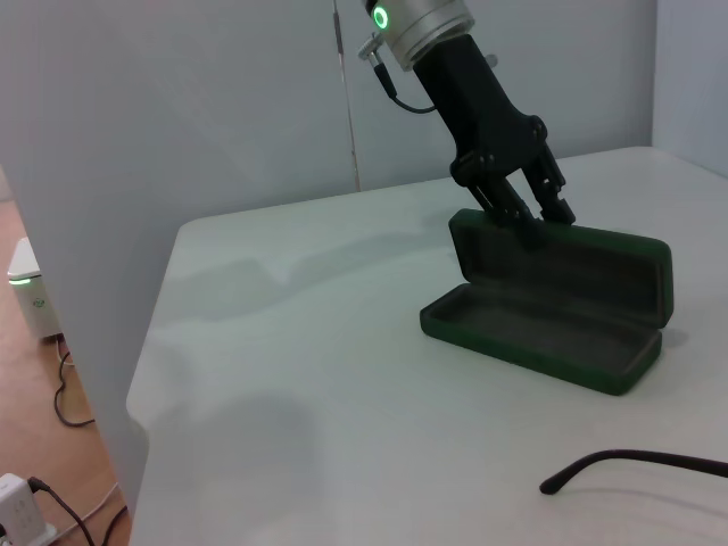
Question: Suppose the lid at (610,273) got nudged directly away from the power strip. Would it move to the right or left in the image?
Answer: right

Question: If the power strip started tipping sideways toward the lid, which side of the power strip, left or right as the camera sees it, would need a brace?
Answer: right

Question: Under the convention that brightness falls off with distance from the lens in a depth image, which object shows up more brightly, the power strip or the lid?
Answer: the lid

